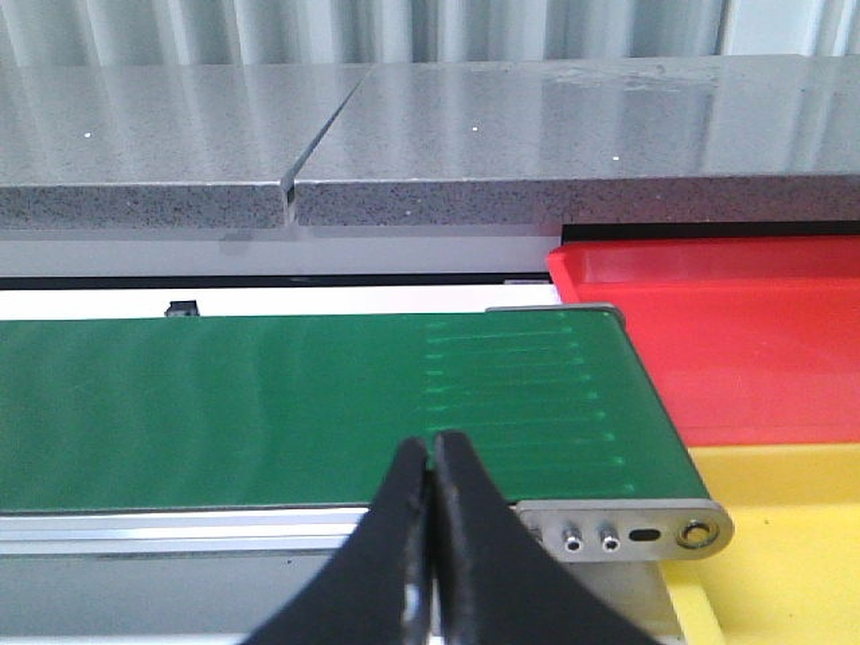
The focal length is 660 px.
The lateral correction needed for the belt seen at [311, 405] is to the left.
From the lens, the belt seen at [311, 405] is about 12 inches away.
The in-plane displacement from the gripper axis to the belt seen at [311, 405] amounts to 2 inches left and 3 inches down.
